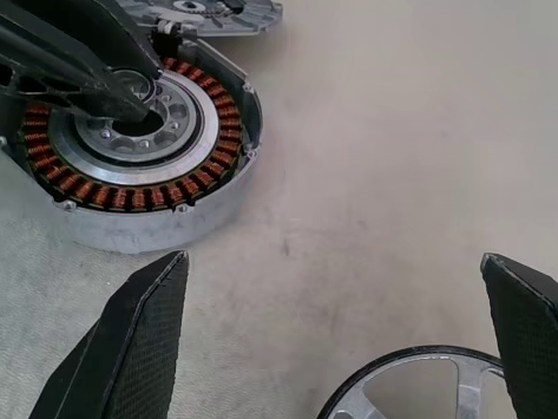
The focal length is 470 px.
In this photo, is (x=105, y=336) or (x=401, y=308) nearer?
(x=105, y=336)

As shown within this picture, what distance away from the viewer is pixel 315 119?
0.703ft

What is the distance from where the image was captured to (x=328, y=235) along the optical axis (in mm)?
182

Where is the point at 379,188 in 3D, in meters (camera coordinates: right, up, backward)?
(0.043, 0.010, -0.199)

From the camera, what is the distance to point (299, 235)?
0.179 meters

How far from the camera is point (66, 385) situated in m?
0.067

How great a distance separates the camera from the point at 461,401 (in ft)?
0.404

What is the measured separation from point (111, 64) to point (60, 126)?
3.2 centimetres

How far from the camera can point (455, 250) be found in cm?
18.8

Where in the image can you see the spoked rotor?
(457, 417)

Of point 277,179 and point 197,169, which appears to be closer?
point 197,169

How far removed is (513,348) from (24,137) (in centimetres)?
15.3

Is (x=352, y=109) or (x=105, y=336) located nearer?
(x=105, y=336)

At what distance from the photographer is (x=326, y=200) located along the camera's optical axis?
0.626 ft

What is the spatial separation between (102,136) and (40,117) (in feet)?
0.071

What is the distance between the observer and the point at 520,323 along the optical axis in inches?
3.48

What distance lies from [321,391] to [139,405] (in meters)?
0.086

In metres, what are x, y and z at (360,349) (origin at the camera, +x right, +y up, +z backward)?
(0.028, -0.047, -0.158)
